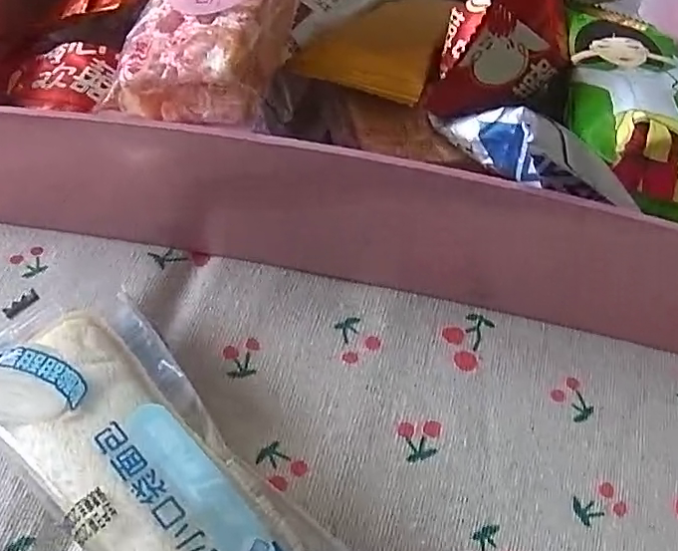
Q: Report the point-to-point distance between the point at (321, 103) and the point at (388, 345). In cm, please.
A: 7.3 cm
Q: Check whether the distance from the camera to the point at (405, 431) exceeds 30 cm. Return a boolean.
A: False
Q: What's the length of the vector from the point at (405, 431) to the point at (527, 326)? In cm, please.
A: 4.8 cm
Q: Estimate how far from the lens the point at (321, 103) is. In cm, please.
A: 21.2 cm
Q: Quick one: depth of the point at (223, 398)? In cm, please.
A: 17.6 cm
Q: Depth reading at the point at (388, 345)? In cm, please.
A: 19.0 cm
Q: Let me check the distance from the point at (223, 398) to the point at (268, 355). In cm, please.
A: 1.6 cm
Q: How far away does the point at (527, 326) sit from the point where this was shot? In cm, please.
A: 19.7 cm
